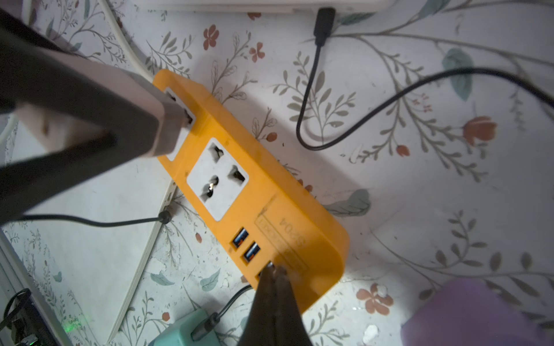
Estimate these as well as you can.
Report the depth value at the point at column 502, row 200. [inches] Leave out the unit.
3.4
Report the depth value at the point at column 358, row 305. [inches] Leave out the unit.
4.4
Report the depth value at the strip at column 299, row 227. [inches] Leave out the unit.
3.7
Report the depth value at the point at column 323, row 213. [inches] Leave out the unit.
4.3
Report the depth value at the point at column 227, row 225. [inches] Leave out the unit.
4.4
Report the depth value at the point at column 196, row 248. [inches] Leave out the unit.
6.3
